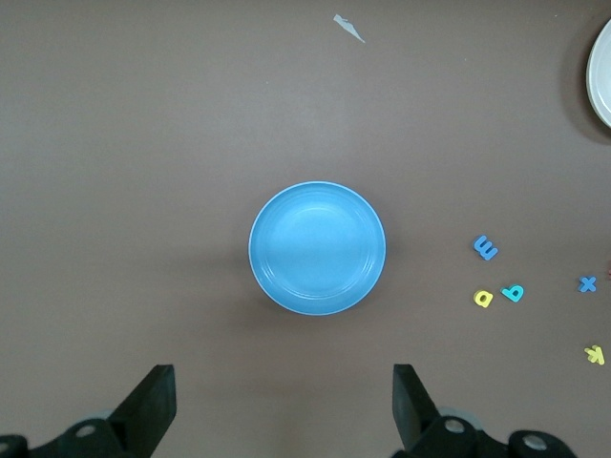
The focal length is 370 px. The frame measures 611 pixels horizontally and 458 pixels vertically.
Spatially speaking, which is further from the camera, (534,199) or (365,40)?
(534,199)

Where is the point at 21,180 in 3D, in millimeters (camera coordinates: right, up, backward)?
(-415, 76, -531)

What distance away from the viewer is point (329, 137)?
53.6cm

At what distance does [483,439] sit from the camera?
0.339 ft

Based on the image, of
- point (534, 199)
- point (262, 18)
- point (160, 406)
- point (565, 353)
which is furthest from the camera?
point (565, 353)

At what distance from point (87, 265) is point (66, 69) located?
0.281 m

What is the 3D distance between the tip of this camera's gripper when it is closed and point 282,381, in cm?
46.1

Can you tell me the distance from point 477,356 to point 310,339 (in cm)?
27.2

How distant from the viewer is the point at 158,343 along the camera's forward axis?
0.573 m

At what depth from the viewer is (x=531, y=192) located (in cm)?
55.7

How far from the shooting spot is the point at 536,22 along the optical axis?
52.1 cm

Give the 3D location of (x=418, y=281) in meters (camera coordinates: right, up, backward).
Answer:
(0.171, -0.074, -0.572)

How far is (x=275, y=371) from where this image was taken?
58.7cm

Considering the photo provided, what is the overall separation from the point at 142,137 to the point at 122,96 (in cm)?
6.2

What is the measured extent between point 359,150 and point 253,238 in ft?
0.656

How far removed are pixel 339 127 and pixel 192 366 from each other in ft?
1.417

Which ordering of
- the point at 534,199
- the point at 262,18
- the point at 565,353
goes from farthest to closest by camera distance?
the point at 565,353 → the point at 534,199 → the point at 262,18

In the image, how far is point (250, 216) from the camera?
549 millimetres

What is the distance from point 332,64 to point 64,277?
506 mm

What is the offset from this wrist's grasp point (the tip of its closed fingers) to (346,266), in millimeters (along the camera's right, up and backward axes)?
(67, 12, -394)

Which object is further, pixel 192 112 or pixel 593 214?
pixel 593 214

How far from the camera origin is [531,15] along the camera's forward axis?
519mm

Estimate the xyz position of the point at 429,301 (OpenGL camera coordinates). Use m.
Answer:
(0.189, -0.108, -0.578)

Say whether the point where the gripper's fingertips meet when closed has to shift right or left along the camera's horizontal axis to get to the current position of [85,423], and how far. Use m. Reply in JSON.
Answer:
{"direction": "left", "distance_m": 0.054}

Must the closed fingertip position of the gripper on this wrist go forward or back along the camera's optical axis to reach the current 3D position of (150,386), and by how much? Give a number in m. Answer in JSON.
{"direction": "back", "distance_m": 0.035}

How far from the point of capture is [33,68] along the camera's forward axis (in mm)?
509

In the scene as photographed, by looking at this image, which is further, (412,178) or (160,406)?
(412,178)
